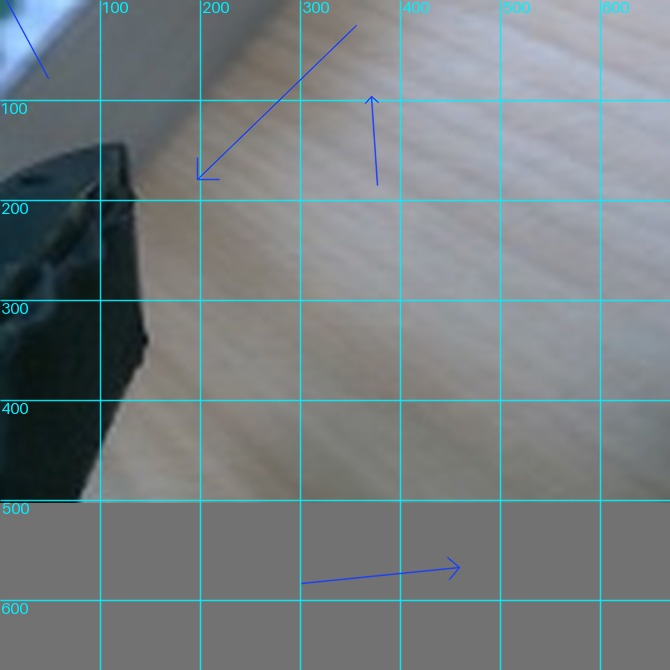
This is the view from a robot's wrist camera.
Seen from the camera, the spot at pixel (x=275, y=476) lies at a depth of 12.2 cm.
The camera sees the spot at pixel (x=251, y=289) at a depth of 13.0 cm.
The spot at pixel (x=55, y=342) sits 7.7 cm from the camera.
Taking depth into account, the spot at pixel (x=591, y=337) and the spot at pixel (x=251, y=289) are 4.1 cm apart.
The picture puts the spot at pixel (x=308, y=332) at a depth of 12.7 cm.
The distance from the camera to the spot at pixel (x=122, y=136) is 12.9 cm.
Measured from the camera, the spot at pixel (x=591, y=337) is 12.3 cm away.
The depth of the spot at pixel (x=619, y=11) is 13.8 cm.
